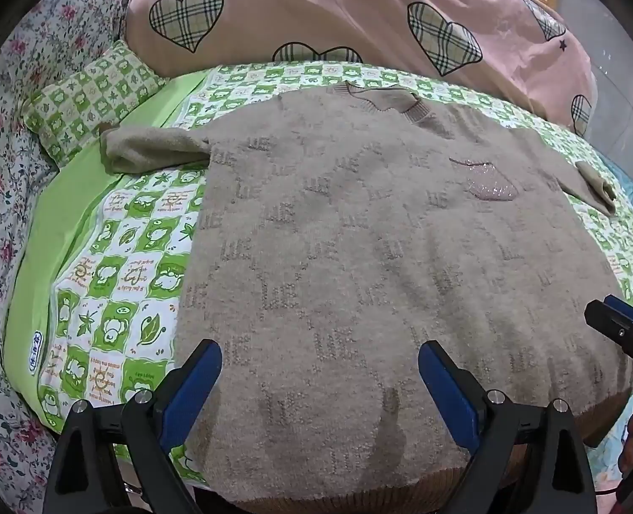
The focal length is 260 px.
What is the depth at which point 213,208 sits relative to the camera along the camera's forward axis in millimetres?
226

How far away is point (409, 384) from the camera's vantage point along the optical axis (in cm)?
13.8

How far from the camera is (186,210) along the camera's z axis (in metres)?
0.24

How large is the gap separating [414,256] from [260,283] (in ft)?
0.40

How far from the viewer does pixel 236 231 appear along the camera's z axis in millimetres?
208

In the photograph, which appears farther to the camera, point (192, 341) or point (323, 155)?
point (323, 155)

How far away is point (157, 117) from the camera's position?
0.39 meters

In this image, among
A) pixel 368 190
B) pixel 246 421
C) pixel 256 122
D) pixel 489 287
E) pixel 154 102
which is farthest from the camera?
pixel 154 102

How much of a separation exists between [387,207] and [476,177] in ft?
0.53

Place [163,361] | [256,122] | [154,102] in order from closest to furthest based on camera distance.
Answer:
[163,361]
[256,122]
[154,102]

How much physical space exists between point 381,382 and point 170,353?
0.14 meters

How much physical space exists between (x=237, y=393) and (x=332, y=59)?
65.1 cm

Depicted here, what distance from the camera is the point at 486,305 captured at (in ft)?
0.55

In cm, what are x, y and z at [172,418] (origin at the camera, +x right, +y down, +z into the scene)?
(-4.7, 5.1, 6.3)

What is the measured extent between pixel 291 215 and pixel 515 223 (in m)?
0.24

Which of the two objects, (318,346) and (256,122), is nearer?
(318,346)

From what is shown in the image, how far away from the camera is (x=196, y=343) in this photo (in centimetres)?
15.1

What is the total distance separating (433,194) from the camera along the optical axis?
0.829 feet

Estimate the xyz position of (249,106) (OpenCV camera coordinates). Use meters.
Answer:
(-0.110, -0.249, 0.367)

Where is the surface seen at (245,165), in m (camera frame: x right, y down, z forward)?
(-0.075, -0.097, 0.256)

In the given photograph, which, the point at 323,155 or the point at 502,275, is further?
the point at 323,155

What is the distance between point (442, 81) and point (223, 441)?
74.4 centimetres

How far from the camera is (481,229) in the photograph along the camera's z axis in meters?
0.22
